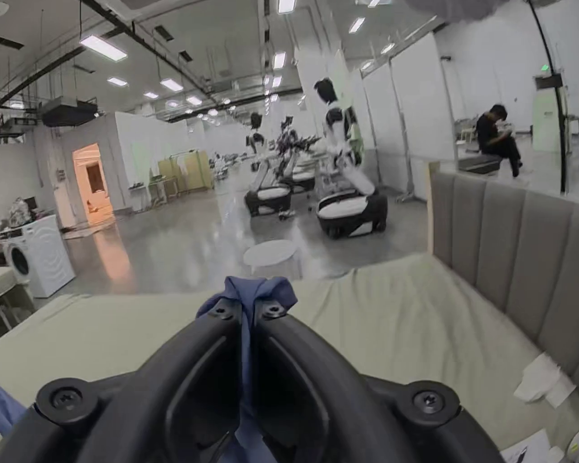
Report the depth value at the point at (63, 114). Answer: 423.4 centimetres
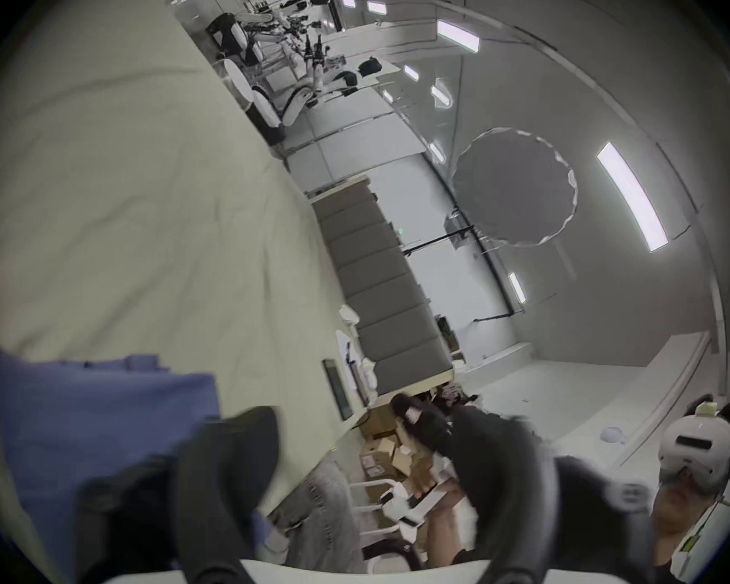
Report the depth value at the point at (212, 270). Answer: 29.8 centimetres
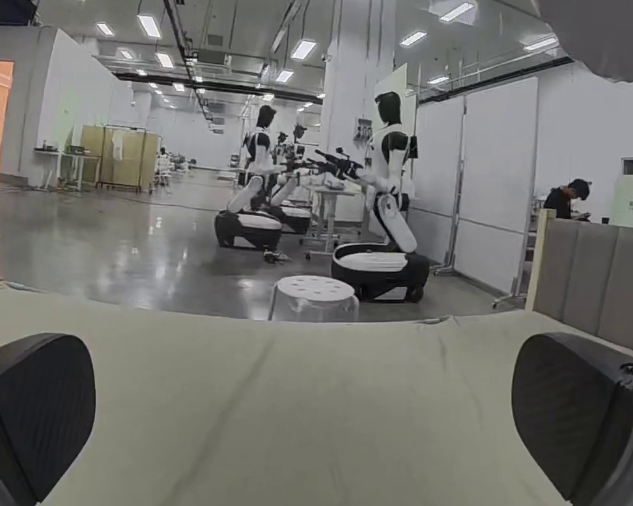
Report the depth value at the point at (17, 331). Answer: 66.4 centimetres
